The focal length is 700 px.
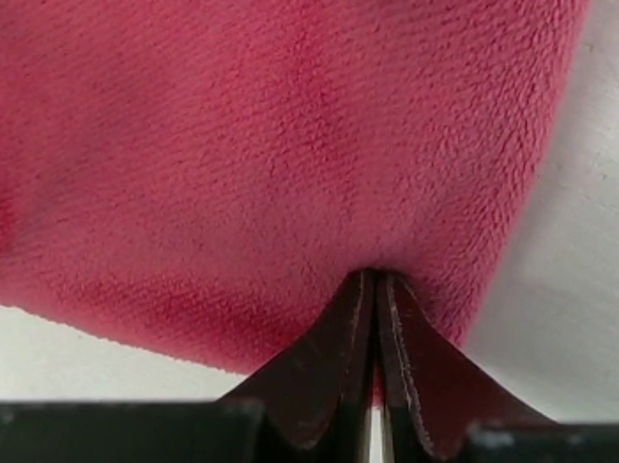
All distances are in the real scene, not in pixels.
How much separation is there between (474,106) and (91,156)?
77 mm

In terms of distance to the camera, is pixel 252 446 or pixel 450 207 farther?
pixel 450 207

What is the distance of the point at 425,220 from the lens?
12.6 cm

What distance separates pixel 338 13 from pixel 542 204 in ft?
0.17

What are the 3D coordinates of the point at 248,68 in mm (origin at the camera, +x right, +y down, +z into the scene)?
(-11, -29, 125)

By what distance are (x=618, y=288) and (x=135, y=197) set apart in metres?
0.10

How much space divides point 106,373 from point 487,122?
0.14 metres

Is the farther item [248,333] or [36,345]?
[36,345]

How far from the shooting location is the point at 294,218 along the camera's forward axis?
0.14m

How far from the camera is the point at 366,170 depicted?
125 millimetres

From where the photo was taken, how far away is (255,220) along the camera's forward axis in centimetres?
13.7

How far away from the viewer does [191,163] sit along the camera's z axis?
0.445 feet

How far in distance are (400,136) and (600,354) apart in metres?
0.07

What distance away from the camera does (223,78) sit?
0.13 metres

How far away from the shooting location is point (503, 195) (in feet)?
0.40

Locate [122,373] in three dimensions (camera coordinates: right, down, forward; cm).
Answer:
(-5.1, 3.9, 20.0)

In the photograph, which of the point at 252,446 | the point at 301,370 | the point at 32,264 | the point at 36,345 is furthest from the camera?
the point at 36,345

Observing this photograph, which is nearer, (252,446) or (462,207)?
(252,446)

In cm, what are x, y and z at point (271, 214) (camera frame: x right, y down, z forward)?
(-0.7, -0.3, 13.6)

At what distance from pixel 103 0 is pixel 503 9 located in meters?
0.07

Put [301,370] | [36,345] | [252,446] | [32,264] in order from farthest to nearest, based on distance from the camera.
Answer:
[36,345], [32,264], [301,370], [252,446]

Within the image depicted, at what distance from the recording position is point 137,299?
0.515 ft

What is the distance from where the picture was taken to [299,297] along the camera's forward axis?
145 mm
